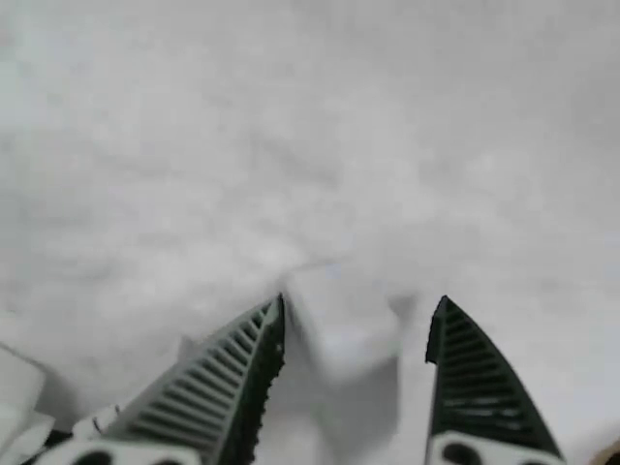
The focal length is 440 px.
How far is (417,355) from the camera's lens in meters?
0.157

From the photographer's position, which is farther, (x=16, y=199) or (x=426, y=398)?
(x=426, y=398)

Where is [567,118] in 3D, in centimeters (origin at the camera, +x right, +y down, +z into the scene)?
(7.0, -2.9, 11.7)

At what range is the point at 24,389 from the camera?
0.393ft

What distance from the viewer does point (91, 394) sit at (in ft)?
0.454

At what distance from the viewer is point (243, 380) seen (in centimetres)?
9.6

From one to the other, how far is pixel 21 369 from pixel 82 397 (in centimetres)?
2.5

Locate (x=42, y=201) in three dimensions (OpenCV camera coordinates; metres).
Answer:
(-0.063, -0.006, 0.107)

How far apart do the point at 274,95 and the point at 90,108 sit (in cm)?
4.1

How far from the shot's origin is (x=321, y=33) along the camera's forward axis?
96mm

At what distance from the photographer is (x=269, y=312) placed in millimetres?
120

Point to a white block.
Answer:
(339, 334)

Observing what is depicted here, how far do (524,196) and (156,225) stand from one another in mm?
104

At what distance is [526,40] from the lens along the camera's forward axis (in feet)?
0.349

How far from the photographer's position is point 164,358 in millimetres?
137

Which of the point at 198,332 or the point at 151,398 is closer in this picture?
the point at 151,398

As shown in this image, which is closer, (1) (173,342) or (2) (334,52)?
(2) (334,52)
